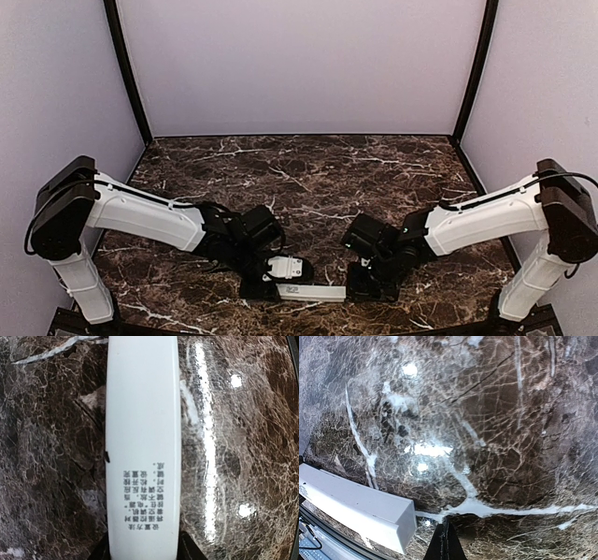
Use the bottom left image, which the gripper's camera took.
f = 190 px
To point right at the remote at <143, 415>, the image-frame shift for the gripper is up.
